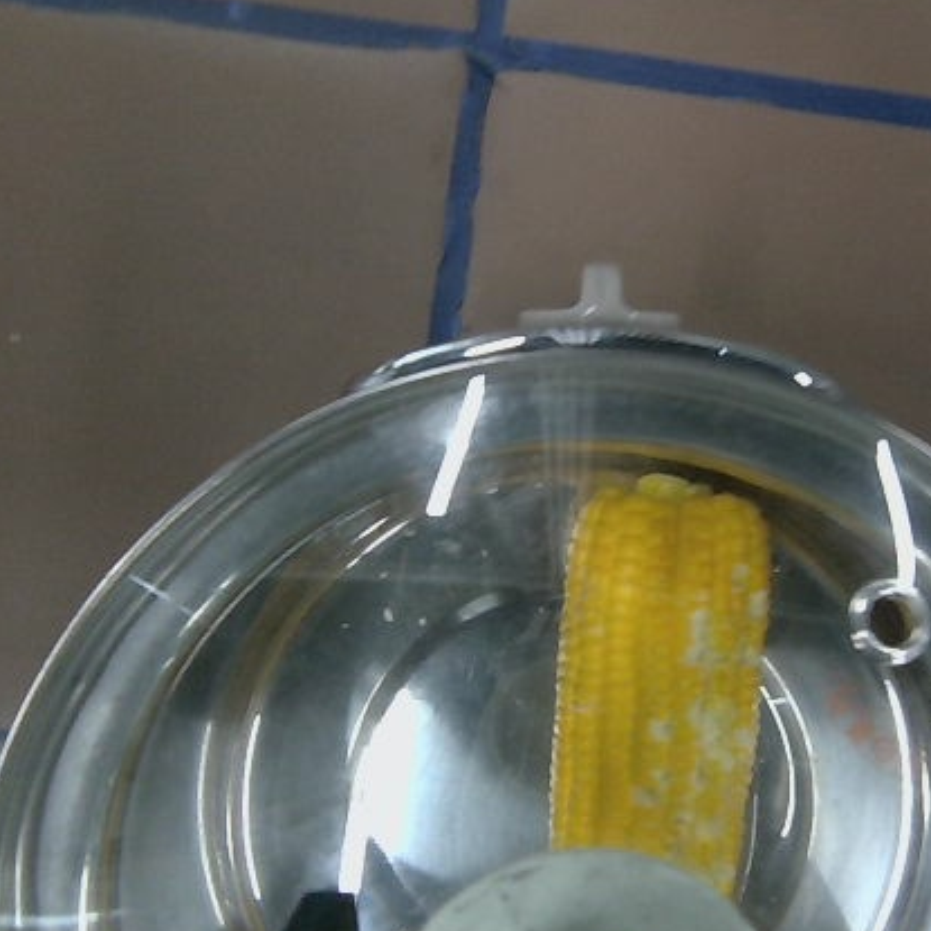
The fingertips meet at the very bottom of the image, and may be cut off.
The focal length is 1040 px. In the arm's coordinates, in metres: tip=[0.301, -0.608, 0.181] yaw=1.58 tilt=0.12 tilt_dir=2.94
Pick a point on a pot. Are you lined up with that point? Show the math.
Pot: pixel (297, 703)
Spot straight below the gripper: (659, 869)
Offset right in the picture ≈ -0.090 m
Offset up in the picture ≈ 0.014 m
Picture right, in the arm's axes = (cos(yaw), sin(yaw)) = (cos(1.58), sin(1.58)) = (-0.009, 1.000)
Picture up, in the arm's axes = (-sin(yaw), cos(yaw)) = (-1.000, -0.009)
Move = offset right * picture right + offset up * picture up = -0.090 * (-0.009, 1.000) + 0.014 * (-1.000, -0.009) = (-0.013, -0.090) m
New position = tip + move = (0.301, -0.608) + (-0.013, -0.090) = (0.288, -0.698) m
Length of the move = sqrt((-0.013)^2 + (-0.090)^2) = 0.091 m
Lined up (within 0.02 m)? 0.091 >= 0.02, so no
